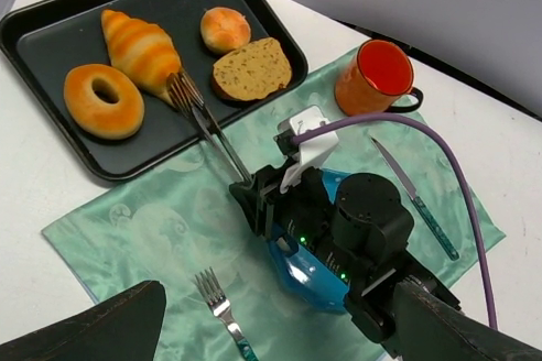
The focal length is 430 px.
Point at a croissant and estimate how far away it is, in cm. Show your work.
Pixel: (140, 47)
Opposite edges: (127, 75), (156, 24)
Apparent size = √((156 − 127)² + (75 − 24)²) = 59 px
True size ≈ 7.3 cm
Distance = focal length × true size ÷ apparent size = 430 × 7.3 ÷ 59 = 53.2 cm
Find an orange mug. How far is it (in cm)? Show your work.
Pixel: (378, 77)
Opposite edges: (338, 78), (413, 75)
Apparent size = √((413 − 338)² + (78 − 75)²) = 75 px
True size ≈ 10.5 cm
Distance = focal length × true size ÷ apparent size = 430 × 10.5 ÷ 75 = 60.2 cm
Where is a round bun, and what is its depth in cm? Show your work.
Pixel: (104, 101)
Opposite edges: (65, 101), (142, 101)
Apparent size = 142 − 65 = 77 px
True size ≈ 8.6 cm
Distance = focal length × true size ÷ apparent size = 430 × 8.6 ÷ 77 = 48.0 cm
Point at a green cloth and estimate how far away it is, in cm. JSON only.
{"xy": [170, 223], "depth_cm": 53.2}
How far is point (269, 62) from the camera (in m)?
0.600
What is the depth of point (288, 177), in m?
0.430
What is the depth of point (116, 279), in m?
0.499
